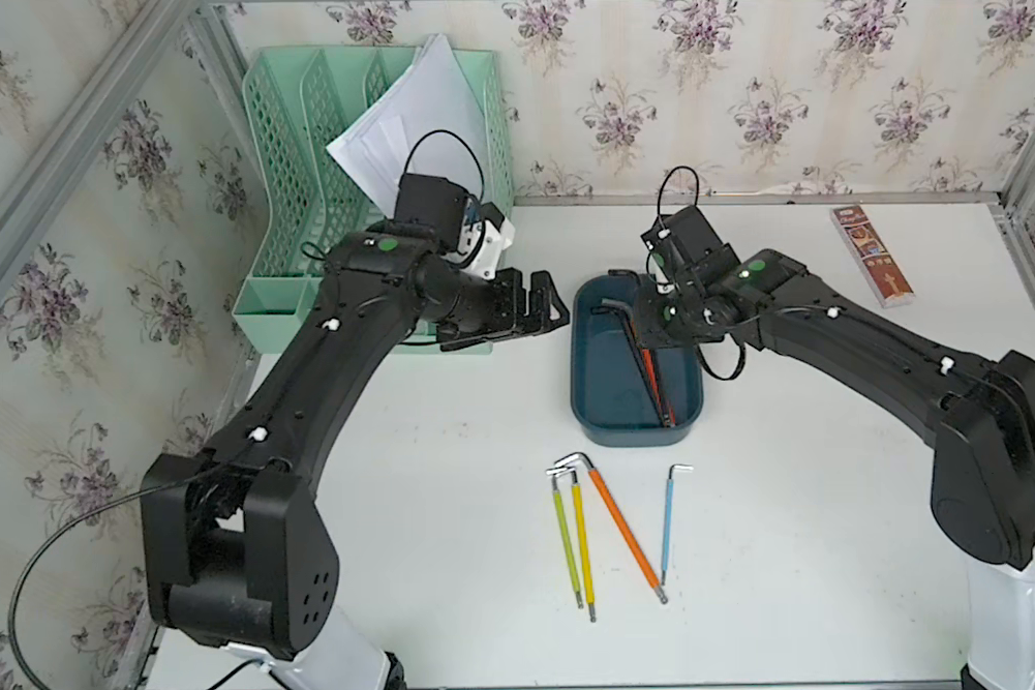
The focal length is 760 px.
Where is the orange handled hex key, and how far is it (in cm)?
(599, 482), 92.1 cm
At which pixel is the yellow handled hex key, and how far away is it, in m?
(581, 526), 0.887 m
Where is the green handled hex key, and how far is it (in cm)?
(552, 476), 92.6 cm
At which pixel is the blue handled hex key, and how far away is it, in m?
(669, 484), 0.922 m
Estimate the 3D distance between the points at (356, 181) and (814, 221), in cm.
70.6
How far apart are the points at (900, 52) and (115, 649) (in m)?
1.225
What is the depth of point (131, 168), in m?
0.880
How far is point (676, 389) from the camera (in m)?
0.991
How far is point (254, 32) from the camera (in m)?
1.034
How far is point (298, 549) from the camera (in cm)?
44.7
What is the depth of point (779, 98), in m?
1.149
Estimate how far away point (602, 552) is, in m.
0.869
